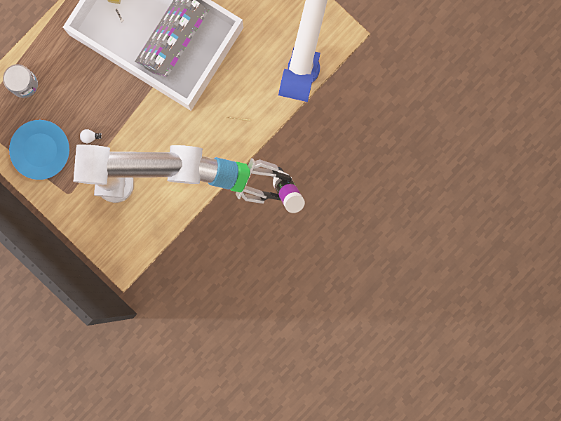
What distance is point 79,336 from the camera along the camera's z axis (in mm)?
4903

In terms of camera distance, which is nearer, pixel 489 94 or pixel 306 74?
pixel 306 74

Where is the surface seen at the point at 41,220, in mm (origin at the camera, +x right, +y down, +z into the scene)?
(-770, 33, 4924)

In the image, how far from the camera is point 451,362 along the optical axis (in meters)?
4.896

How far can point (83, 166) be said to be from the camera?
132.16 inches

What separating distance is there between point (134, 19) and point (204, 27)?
186mm

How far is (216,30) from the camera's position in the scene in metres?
4.026

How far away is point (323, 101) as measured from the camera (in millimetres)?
4943

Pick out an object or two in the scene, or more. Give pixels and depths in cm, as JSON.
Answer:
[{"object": "plate", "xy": [39, 149], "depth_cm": 400.8}, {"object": "box", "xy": [172, 36], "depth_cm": 385.9}]

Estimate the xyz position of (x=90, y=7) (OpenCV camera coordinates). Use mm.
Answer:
(-499, -534, 4015)

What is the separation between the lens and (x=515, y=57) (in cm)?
494.9

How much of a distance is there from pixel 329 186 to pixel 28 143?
4.056ft

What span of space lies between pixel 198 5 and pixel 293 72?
1.493 ft

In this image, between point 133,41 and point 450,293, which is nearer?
point 133,41

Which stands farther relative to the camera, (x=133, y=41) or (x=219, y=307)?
(x=219, y=307)

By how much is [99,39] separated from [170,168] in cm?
69.2

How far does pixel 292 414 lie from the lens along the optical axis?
4.888 m

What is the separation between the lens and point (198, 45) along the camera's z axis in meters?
4.023
